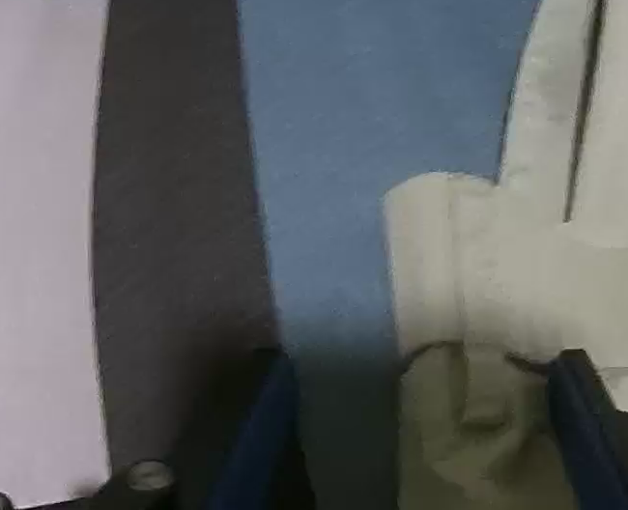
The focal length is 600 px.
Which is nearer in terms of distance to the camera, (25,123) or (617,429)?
(617,429)

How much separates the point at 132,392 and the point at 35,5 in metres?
0.116

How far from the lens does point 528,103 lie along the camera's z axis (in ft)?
0.492

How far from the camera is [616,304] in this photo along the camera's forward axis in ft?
0.424

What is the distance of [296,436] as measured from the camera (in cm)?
11.9

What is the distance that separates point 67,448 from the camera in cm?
11.2

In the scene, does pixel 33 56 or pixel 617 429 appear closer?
pixel 617 429

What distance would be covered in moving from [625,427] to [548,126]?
91mm

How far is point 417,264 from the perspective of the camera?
13.2 centimetres

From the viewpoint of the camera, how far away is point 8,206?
13.0cm

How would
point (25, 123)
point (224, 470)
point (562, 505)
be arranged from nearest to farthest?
point (224, 470), point (562, 505), point (25, 123)

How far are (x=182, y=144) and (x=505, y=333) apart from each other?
0.287 ft

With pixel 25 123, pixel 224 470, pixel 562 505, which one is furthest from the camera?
pixel 25 123

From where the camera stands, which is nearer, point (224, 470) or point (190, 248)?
point (224, 470)

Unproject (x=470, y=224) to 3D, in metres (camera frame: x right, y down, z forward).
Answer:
(0.036, -0.007, 0.135)

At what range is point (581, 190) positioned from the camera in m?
0.140

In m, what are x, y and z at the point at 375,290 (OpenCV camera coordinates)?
(0.014, 0.008, 0.131)

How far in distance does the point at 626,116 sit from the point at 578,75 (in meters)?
0.018

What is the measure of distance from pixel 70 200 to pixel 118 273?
0.022 metres

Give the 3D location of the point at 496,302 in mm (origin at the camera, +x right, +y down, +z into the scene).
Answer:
(40, 11, 127)

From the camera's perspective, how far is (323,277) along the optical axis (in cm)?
13.1

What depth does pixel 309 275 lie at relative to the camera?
5.16 inches

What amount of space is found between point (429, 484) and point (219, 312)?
56 mm
